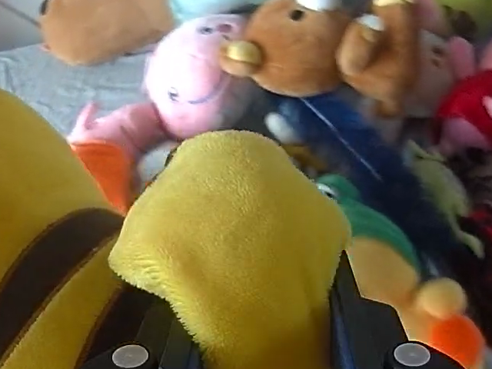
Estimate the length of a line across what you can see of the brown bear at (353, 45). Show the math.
Physical size: about 16.7 cm
Edges: (248, 22), (417, 59)
Size in pixels = sqrt((417 - 248)^2 + (59 - 22)^2) = 173 px
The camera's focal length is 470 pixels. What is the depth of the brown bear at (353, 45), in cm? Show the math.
Depth = focal length * physical size / size in pixels = 470 * 16.7 / 173 = 45.4 cm
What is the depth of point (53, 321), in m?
0.11
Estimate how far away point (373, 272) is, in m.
0.30
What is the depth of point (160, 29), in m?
0.68
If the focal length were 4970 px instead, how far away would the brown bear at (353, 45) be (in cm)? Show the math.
Depth = focal length * physical size / size in pixels = 4970 * 16.7 / 173 = 479.8 cm
